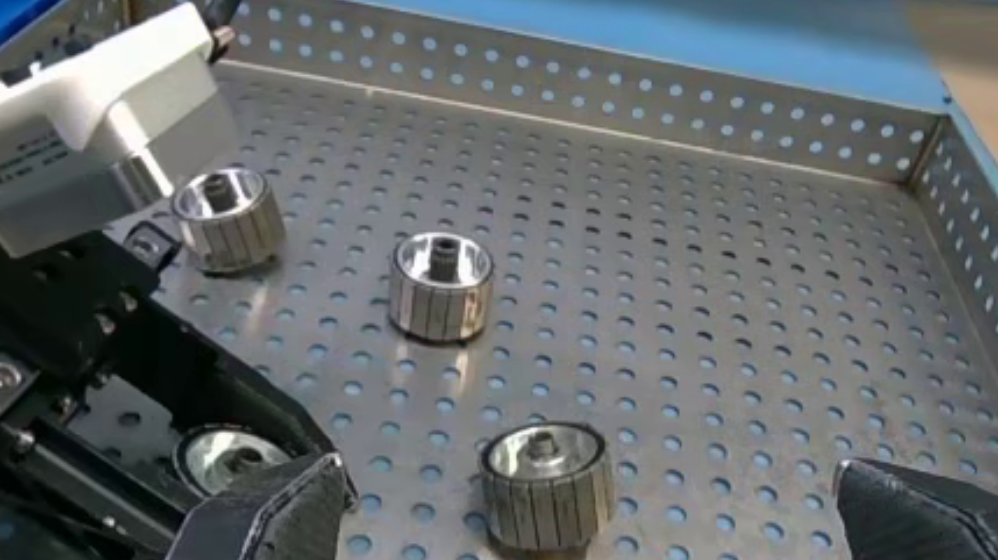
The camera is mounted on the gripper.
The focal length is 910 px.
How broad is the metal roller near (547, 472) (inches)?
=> ~1.4 in.
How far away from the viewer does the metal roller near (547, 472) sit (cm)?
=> ~25.1 cm.
